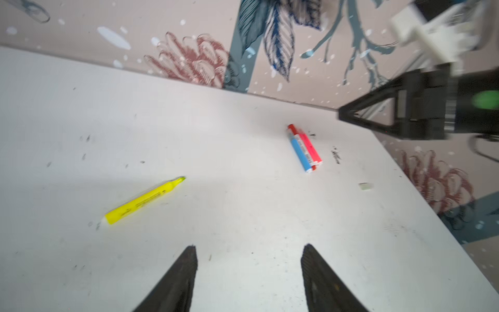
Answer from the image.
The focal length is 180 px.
The blue pen located at (x=295, y=143) — how far ahead of the fingertips along the approach axis, in cm? Digits only.
37.6
The yellow pen located at (x=123, y=210) — how far ahead of the fingertips along the approach axis, in cm? Digits only.
12.9
Say whether the yellow pen located at (x=123, y=210) is left of the gripper. (yes/no)
yes
Would you say the blue pen located at (x=295, y=143) is left or right of the gripper?
right
